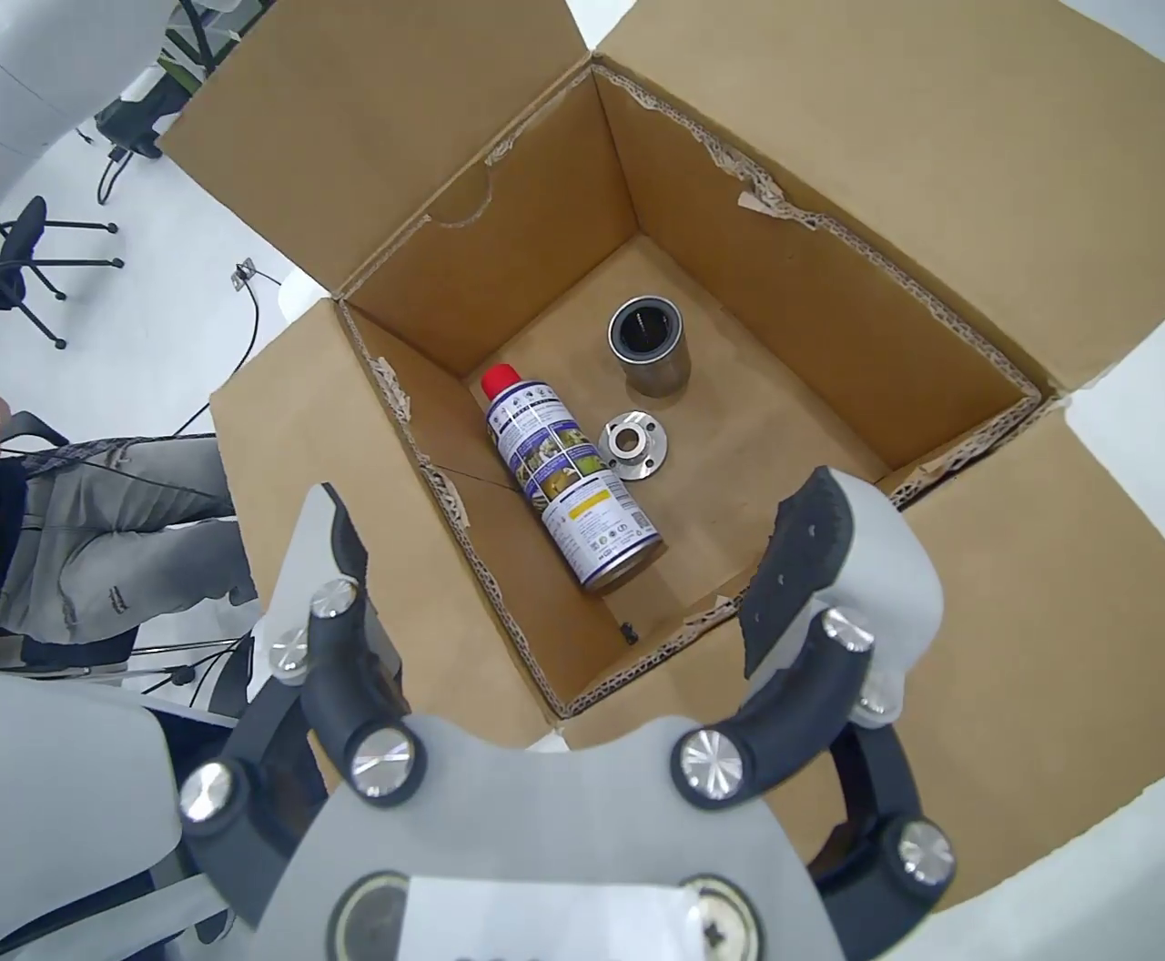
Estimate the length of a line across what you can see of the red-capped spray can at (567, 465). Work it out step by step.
Actual span ≈ 6.3 cm
Endpoints: (524, 496), (595, 446)
Span in the image = √((595 − 524)² + (496 − 446)²) = 87 px
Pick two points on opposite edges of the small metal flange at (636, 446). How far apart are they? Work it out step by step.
Actual span ≈ 5.4 cm
Endpoints: (615, 418), (656, 472)
Span in the image = √((656 − 615)² + (472 − 418)²) = 68 px
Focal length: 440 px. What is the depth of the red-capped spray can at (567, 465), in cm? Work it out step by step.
Distance from the camera = focal length × actual span / span in the image = 440 × 6.3 / 87 = 31.9 cm
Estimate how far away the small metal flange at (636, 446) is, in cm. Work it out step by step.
Distance from the camera = focal length × actual span / span in the image = 440 × 5.4 / 68 = 34.9 cm
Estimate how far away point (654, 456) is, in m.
0.347
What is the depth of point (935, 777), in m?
0.140
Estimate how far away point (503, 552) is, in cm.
24.4
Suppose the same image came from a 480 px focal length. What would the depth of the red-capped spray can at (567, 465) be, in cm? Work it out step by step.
Distance from the camera = focal length × actual span / span in the image = 480 × 6.3 / 87 = 34.8 cm
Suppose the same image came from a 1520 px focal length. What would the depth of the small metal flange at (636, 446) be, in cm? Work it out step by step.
Distance from the camera = focal length × actual span / span in the image = 1520 × 5.4 / 68 = 120.7 cm
